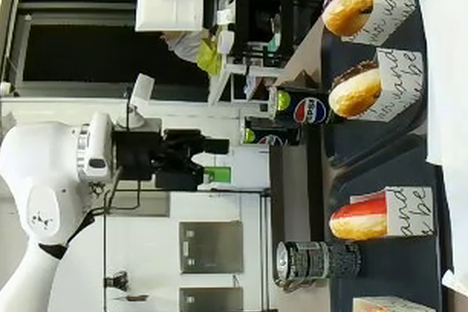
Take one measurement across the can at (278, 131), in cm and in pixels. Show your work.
Real size ≈ 11.0 cm
Endpoints: (242, 131), (300, 131)
Size in pixels = 300 - 242 = 58 px
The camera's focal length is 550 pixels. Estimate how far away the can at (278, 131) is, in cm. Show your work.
Depth = focal length · real size / size in pixels = 550 · 11.0 / 58 = 104.3 cm
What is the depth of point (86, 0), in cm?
356.9
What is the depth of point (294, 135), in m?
1.04
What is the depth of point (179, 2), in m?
2.38
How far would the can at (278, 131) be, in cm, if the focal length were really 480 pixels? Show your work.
Depth = focal length · real size / size in pixels = 480 · 11.0 / 58 = 91.0 cm
